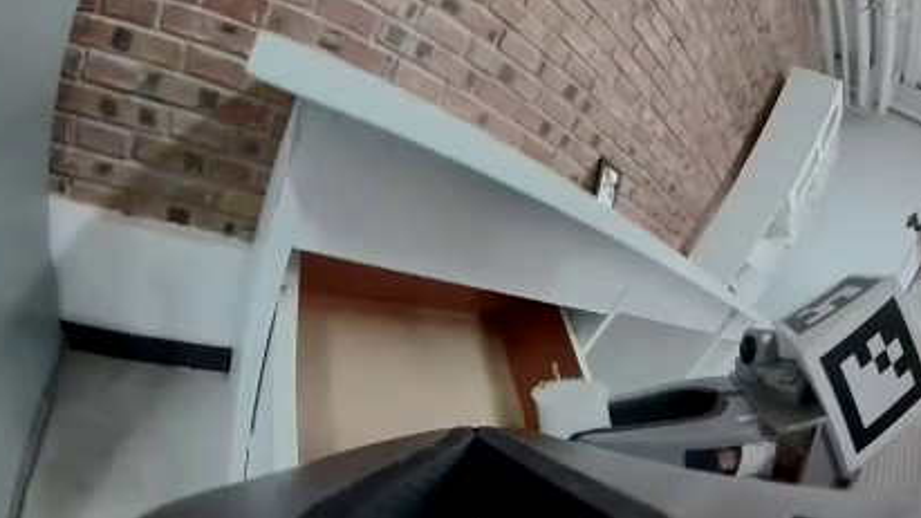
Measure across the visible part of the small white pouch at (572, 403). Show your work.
Real span ≈ 4.1 cm
Opposite edges: (537, 411), (608, 397)
Span in the image = √((608 - 537)² + (411 - 397)²) = 72 px
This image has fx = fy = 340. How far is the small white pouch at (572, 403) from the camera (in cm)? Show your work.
Depth = focal length · real span / span in the image = 340 · 4.1 / 72 = 19.4 cm
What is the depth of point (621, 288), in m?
0.327
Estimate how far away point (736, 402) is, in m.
0.152
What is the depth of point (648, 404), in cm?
20.5
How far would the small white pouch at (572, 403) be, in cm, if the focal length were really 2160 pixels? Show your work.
Depth = focal length · real span / span in the image = 2160 · 4.1 / 72 = 123.0 cm
